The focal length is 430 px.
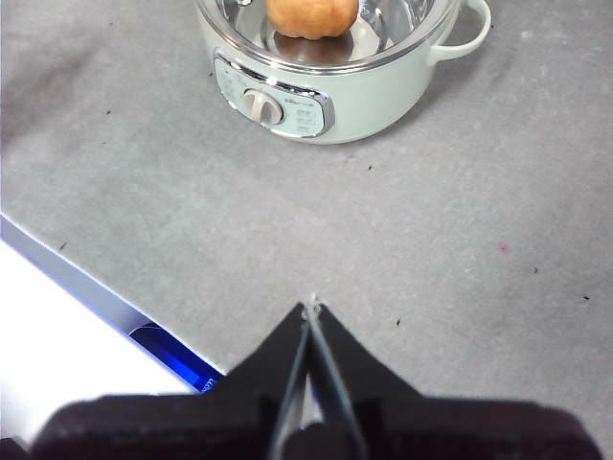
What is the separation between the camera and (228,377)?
8.4 centimetres

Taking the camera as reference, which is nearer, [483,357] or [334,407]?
[334,407]

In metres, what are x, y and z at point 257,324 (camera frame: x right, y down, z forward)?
(-0.056, 0.094, 0.423)

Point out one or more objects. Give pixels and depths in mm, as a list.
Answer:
- potato (311, 16): 417 mm

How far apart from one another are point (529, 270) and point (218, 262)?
31.3 centimetres

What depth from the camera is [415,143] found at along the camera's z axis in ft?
1.570

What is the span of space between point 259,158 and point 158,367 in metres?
0.236

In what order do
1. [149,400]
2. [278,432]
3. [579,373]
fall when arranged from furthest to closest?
1. [579,373]
2. [278,432]
3. [149,400]

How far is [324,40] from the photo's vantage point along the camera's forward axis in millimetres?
465

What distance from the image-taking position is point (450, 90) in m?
0.497

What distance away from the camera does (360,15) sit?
490mm

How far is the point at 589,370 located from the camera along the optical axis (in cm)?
40.5

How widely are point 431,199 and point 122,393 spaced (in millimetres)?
359

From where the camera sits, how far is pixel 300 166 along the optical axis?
1.552ft

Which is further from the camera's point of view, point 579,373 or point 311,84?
point 579,373

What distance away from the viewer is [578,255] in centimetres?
43.8

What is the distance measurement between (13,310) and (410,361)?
39.1cm

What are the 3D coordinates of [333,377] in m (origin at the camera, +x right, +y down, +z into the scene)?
(0.004, 0.030, 0.087)
